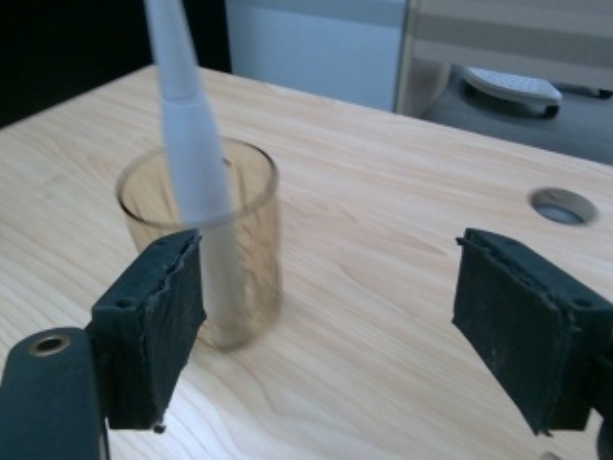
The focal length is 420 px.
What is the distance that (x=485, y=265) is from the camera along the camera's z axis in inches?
3.56

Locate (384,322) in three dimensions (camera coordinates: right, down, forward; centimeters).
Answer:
(4.7, 5.7, 25.7)

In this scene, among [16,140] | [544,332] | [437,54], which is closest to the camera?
[544,332]

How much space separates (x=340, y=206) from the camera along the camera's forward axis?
0.345 meters

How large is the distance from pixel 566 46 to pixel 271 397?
1.243 meters

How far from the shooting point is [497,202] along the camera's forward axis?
0.344 meters

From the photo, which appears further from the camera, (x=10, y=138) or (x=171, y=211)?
(x=10, y=138)

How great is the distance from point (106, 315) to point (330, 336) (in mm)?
197

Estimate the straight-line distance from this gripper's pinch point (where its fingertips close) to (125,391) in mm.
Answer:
60

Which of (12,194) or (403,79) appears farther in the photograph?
(403,79)

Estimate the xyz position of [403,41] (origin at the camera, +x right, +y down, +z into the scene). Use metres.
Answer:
(0.293, -0.574, 1.271)

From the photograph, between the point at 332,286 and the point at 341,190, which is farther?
the point at 341,190

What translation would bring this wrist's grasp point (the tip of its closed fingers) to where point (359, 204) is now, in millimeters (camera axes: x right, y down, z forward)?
(38, -28, 234)

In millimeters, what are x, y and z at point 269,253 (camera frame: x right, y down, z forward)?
(-20, 13, 219)

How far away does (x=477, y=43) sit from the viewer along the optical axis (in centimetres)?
119.3

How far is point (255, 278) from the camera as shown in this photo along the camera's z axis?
221 millimetres

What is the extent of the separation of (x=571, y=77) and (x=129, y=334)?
53.38 inches

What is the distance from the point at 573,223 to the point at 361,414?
0.760 feet

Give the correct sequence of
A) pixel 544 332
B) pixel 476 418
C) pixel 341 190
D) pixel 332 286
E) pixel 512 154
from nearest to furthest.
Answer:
1. pixel 544 332
2. pixel 476 418
3. pixel 332 286
4. pixel 341 190
5. pixel 512 154

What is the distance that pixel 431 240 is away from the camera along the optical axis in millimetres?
312

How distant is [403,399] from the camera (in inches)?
8.68

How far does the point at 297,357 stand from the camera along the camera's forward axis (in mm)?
240

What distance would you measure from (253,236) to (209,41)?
56.78 inches

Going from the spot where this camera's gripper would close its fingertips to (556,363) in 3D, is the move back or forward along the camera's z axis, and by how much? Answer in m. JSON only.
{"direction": "back", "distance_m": 0.042}

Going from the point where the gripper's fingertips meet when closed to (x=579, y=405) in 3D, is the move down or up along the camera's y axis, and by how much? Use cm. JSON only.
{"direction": "down", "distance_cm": 2.4}

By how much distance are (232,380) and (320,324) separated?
62 millimetres

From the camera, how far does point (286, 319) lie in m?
0.260
